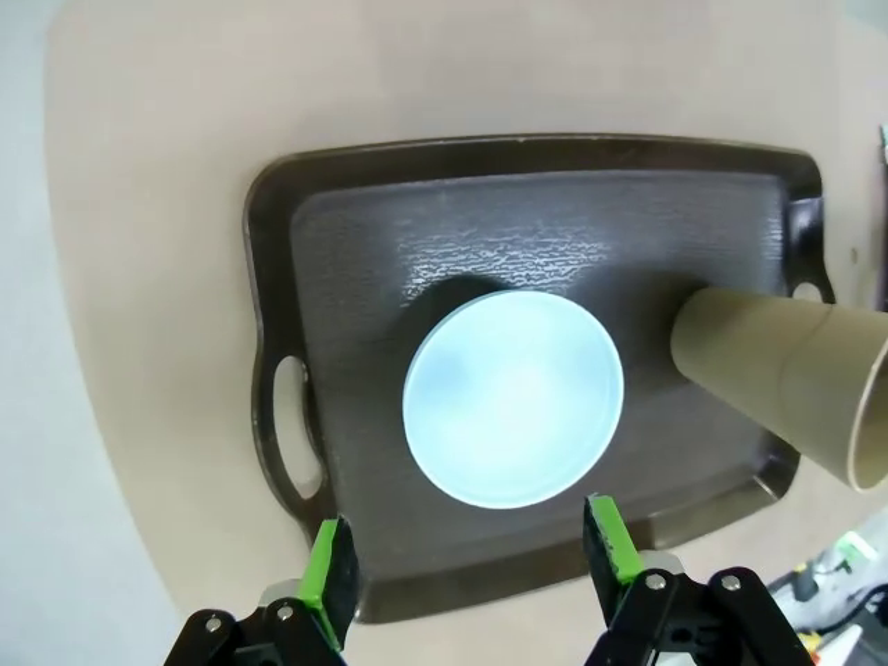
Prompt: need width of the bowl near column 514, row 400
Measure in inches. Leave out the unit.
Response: 4.8

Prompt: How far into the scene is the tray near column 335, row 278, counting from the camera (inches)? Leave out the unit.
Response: 10.3

